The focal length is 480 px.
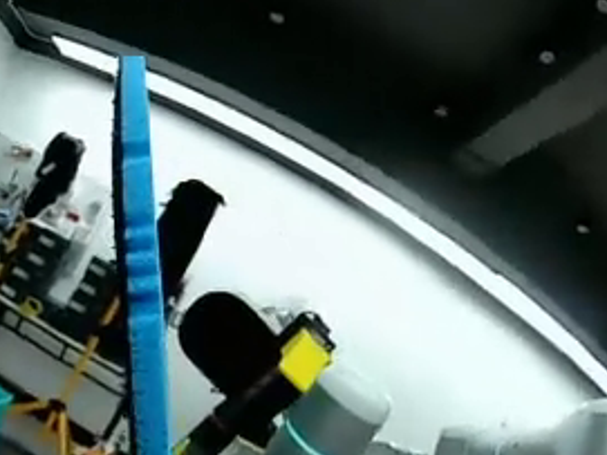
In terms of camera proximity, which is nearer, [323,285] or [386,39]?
[386,39]

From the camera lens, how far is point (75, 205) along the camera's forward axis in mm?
3115

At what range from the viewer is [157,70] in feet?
10.086

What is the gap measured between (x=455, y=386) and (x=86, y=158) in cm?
330.5

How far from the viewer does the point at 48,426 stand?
2089 millimetres

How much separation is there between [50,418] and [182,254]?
1152mm

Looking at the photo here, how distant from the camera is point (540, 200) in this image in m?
3.580

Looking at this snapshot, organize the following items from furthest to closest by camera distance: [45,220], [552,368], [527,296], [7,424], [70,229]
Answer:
[552,368] > [527,296] > [70,229] > [45,220] > [7,424]

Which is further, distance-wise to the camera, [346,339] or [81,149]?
[346,339]

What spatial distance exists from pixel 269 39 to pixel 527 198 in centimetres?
232.1

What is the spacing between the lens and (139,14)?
316.5cm

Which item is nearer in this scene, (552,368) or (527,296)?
(527,296)

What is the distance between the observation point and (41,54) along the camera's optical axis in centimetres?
337.9

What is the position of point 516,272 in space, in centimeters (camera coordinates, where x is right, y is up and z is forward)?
(166.6, -27.2, 339.1)

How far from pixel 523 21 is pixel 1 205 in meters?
3.660

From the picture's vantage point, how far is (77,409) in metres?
2.756

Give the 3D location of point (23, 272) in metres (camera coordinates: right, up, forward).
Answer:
(-1.719, -0.247, 2.553)

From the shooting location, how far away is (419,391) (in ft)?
11.000

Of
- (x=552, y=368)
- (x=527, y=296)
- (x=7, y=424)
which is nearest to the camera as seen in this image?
(x=7, y=424)

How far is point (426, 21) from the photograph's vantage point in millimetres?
2616

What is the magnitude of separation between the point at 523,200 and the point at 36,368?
3921mm

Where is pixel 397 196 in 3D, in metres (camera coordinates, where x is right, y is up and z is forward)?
(0.663, 0.226, 3.265)

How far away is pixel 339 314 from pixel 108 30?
2.654m
